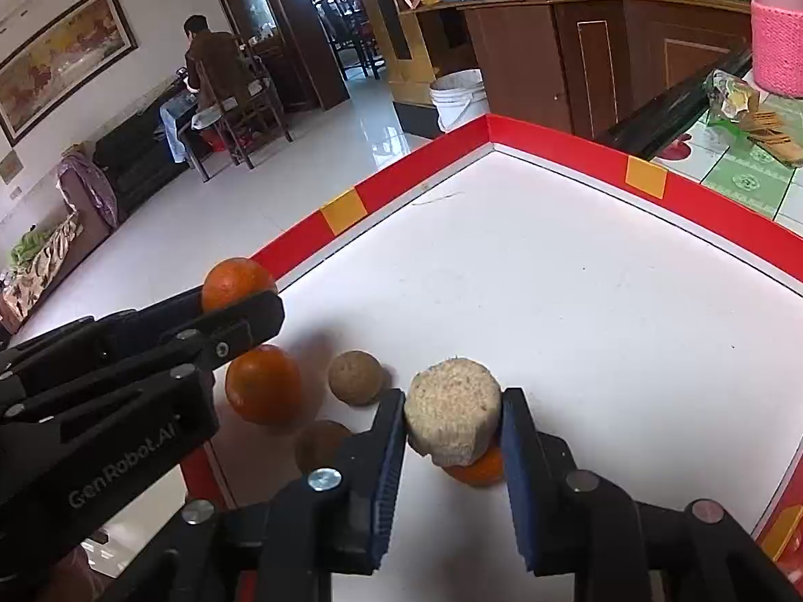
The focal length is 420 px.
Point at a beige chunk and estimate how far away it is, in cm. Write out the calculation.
Pixel: (452, 408)
Endpoints: (437, 464), (466, 359)
Apparent size = √((466 - 437)² + (464 - 359)²) = 109 px
Real size ≈ 3.1 cm
Distance = focal length × real size / apparent size = 420 × 3.1 / 109 = 11.9 cm
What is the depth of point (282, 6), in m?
2.589
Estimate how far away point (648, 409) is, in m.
0.141
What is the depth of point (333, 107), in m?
3.210
